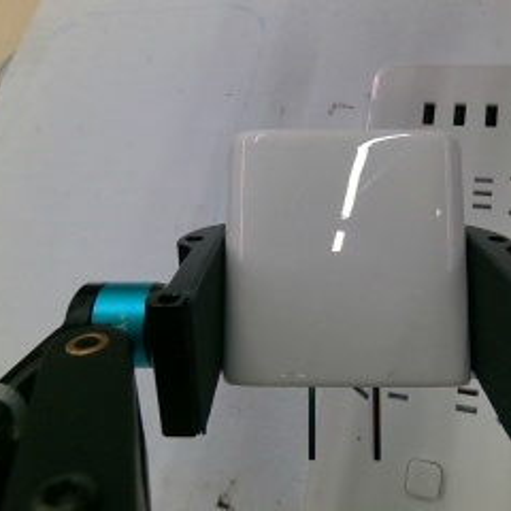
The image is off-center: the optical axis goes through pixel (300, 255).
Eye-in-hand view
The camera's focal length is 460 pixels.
<question>I need the 3D location of the white power strip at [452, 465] in the camera's coordinate frame (x right, y down, z forward). What is it in inches?</question>
<answer>2.2, 3.0, 6.5</answer>
